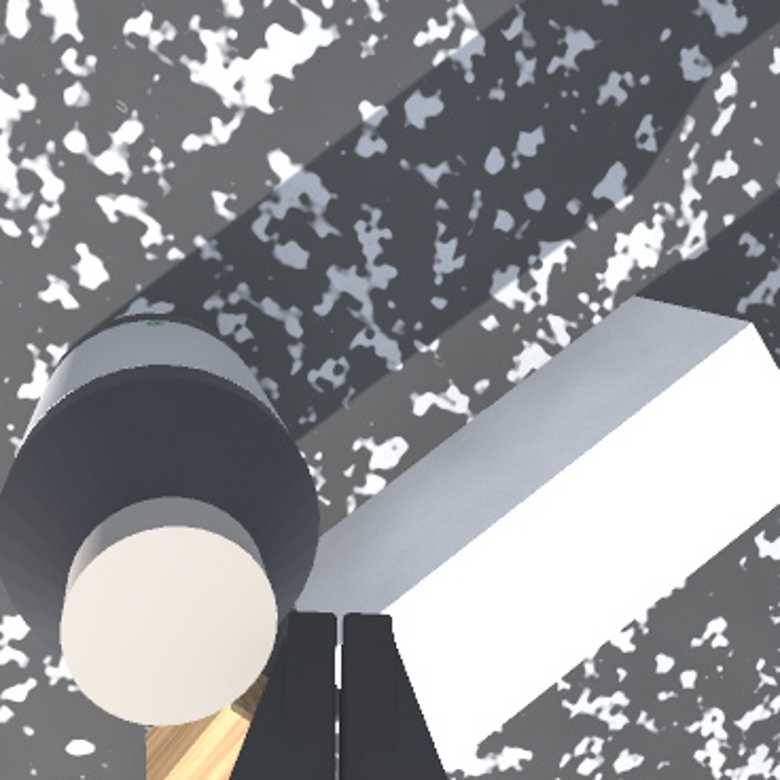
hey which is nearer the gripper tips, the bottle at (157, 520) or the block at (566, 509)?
bottle
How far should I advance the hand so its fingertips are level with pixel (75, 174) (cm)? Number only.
12.5
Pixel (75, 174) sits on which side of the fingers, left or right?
left
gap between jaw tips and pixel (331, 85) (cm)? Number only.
15.7
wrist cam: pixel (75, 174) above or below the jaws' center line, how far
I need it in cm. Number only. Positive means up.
+4.7
